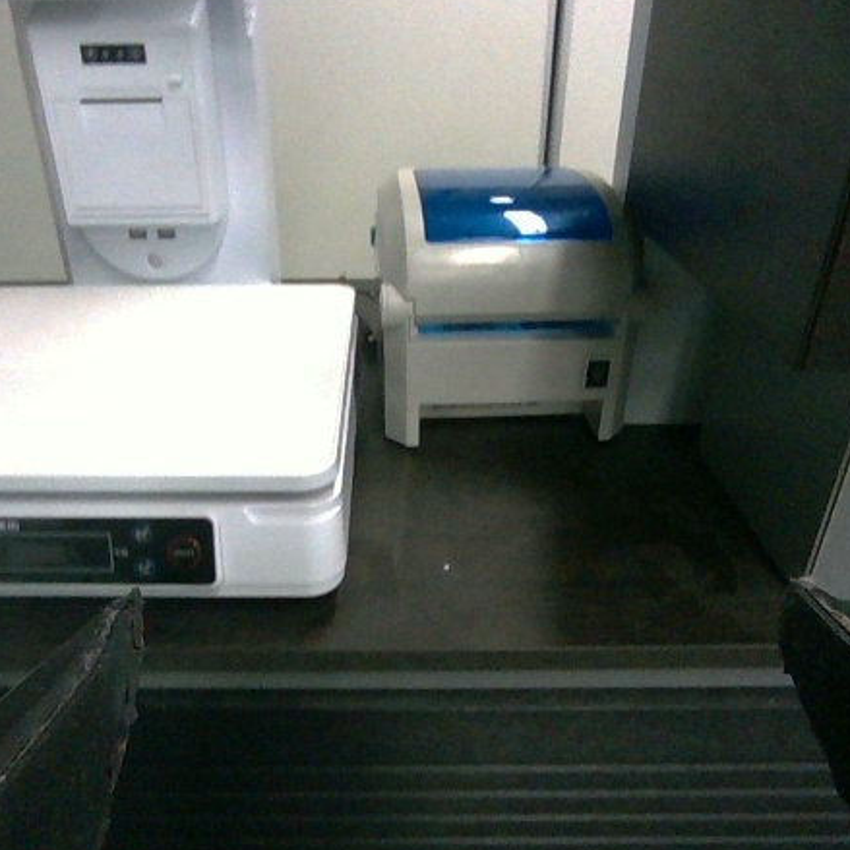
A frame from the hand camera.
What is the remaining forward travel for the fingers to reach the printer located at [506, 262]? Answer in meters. Roughly 0.412 m.
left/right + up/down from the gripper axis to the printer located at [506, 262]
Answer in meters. Move the gripper 0.063 m right and 0.081 m down.
